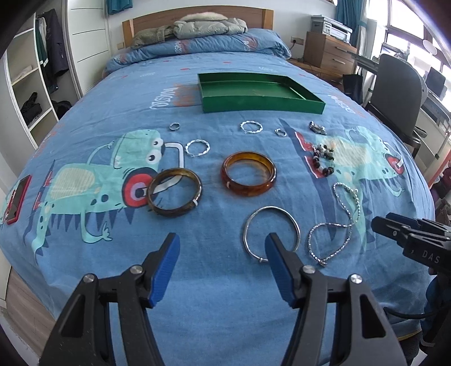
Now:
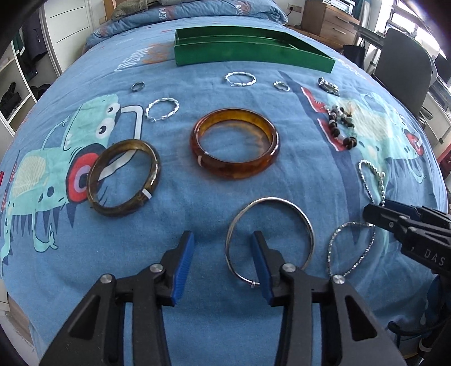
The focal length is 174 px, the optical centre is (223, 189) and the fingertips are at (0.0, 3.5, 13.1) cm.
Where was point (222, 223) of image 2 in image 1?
[241, 221]
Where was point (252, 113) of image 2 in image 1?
[259, 155]
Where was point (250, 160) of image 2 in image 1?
[258, 184]
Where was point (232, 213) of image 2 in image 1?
[248, 215]
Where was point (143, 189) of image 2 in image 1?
[193, 199]
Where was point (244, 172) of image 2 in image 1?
[254, 192]
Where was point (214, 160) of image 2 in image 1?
[237, 184]
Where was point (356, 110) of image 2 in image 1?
[338, 145]
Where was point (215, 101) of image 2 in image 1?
[235, 145]
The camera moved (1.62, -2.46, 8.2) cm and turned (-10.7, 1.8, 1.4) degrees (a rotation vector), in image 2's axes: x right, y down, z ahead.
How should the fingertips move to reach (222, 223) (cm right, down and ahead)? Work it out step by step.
Match in image 1: (241, 221)
Lens distortion: small
With the camera's turn undone = (241, 221) rotated by (10.7, -1.8, -1.4) degrees = (236, 188)
Parallax in y = 188 - 223 = -35 px
Pixels from centre = 188 - 189 = -1 px
Depth = (focal length × move down - pixels from centre × move ahead) / parallax = (174 × (-2.46) - (-1) × 8.2) / (-35) = (-428.04 - (-8.2)) / (-35) = -419.84 / (-35) = 12.0 cm
Right of the camera = (x - centre x) × depth / focal length = (222 - 223) × 12.0 / 174 = -0.1 cm
Down from the camera = (y - centre y) × depth / focal length = (223 - 189) × 12.0 / 174 = 2.3 cm
From the fingertips = (right, down, depth) - fingertips = (-0.1, 2.3, 12.0) - (0.0, 3.5, 13.1) = (-0.1, -1.2, -1.1) cm
If I closed now, would that point be between the fingertips? maybe
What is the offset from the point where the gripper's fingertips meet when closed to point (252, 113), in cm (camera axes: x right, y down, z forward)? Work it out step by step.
Match in image 1: (259, 155)
Lens distortion: small
With the camera's turn undone = (259, 155) rotated by (10.7, -1.8, -1.4) degrees = (254, 119)
Parallax in y = 119 - 113 = 6 px, too small to triangulate
Depth ≈ 15.1 cm
Right of the camera ≈ 2.8 cm
Down from the camera ≈ -7.2 cm
From the fingertips = (right, down, depth) - fingertips = (2.8, -7.2, 15.1) - (0.0, 3.5, 13.1) = (2.8, -10.7, 2.0) cm
If I closed now, would that point be between the fingertips? no
